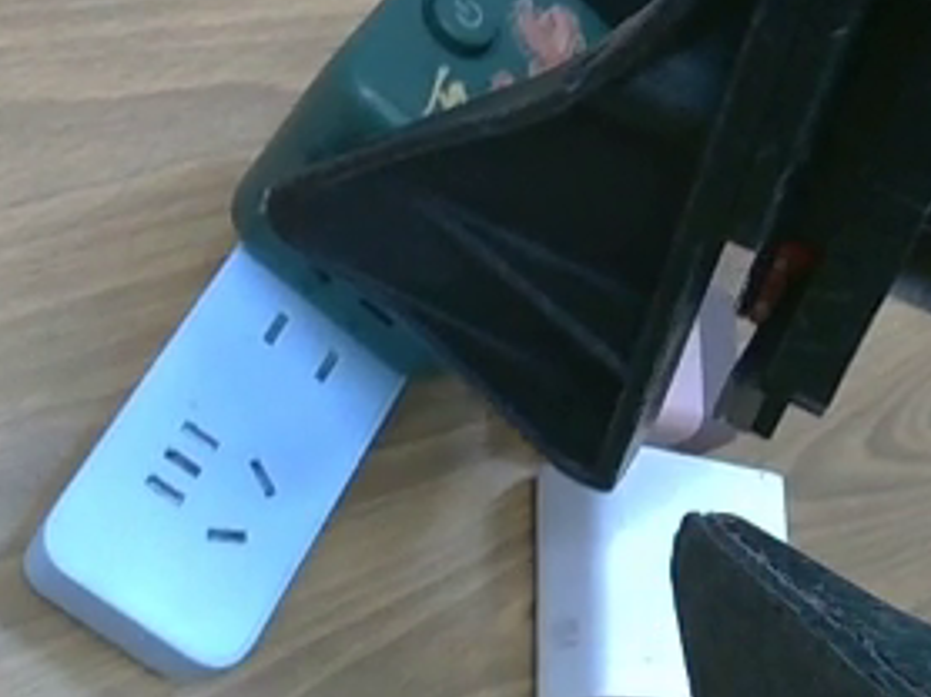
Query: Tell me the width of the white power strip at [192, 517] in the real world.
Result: 43 mm
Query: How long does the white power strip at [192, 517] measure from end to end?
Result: 75 mm
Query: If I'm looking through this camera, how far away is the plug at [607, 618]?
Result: 274 mm
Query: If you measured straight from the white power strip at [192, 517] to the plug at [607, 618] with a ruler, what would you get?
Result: 92 mm
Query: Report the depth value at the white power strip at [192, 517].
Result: 240 mm
